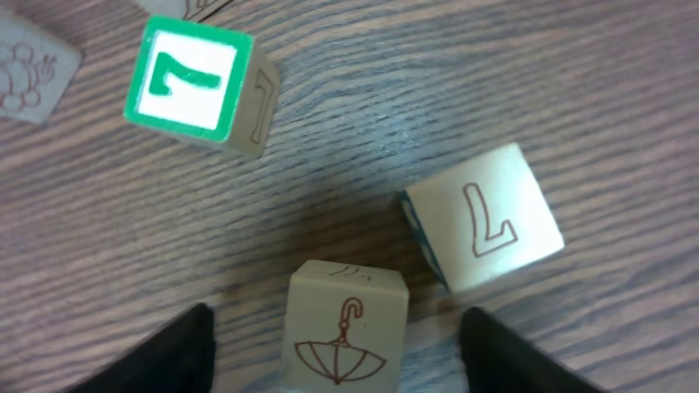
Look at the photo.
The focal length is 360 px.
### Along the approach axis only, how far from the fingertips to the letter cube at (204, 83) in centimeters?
About 2.2 centimeters

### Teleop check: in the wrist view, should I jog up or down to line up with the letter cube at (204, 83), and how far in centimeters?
Up 5.9 centimeters

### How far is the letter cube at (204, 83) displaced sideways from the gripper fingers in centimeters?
Left 3.6 centimeters

